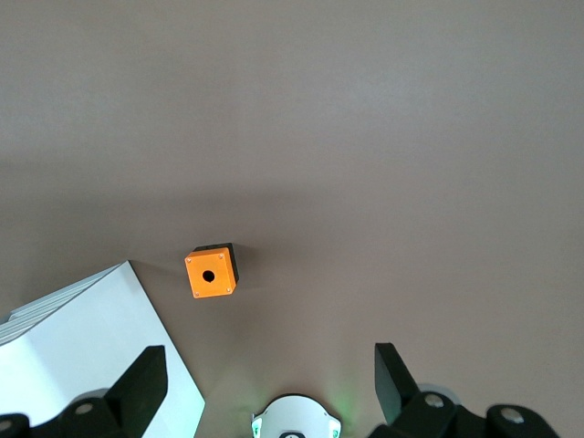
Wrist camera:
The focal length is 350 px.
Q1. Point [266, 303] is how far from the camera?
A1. 69 cm

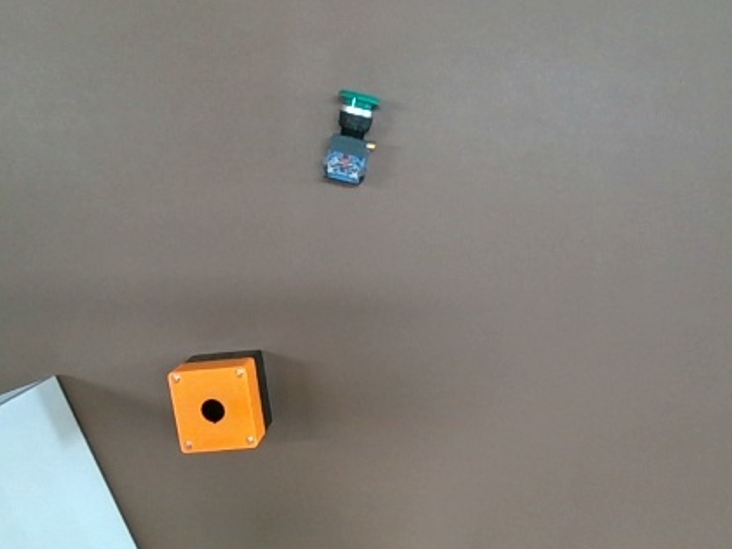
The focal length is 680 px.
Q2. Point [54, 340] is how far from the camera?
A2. 68 cm

